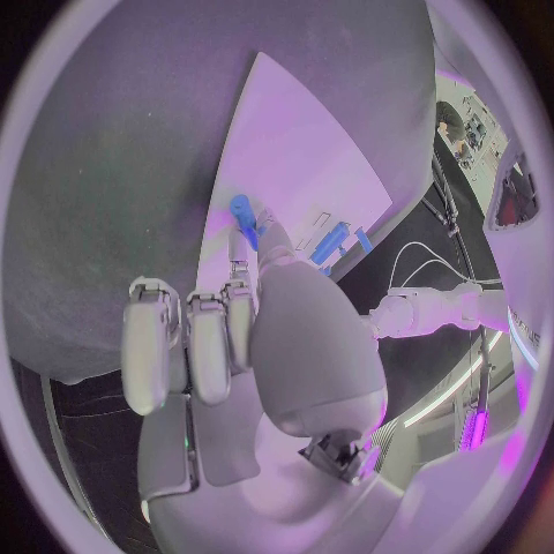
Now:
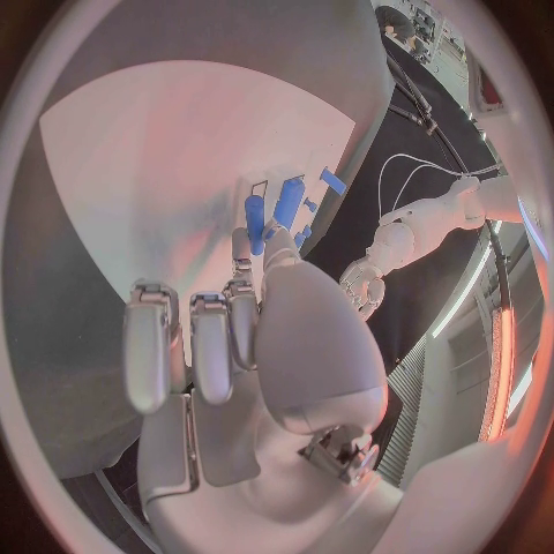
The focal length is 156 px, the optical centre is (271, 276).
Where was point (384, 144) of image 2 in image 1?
[408, 231]
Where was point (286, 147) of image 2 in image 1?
[346, 198]
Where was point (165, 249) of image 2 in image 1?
[255, 216]
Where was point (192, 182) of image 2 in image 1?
[295, 185]
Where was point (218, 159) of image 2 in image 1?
[313, 182]
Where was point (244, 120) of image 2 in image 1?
[336, 168]
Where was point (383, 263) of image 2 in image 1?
[383, 326]
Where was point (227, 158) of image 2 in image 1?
[317, 185]
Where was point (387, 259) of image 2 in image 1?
[386, 323]
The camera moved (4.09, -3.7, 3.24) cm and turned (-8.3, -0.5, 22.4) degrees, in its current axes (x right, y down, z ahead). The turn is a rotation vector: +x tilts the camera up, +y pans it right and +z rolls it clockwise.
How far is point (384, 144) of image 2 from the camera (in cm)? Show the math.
Match in image 1: (408, 231)
Lens distortion: too large to triangulate
Depth ≈ 45.1 cm
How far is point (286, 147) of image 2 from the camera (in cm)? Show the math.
Match in image 1: (346, 198)
Lens distortion: too large to triangulate
Depth ≈ 12.9 cm
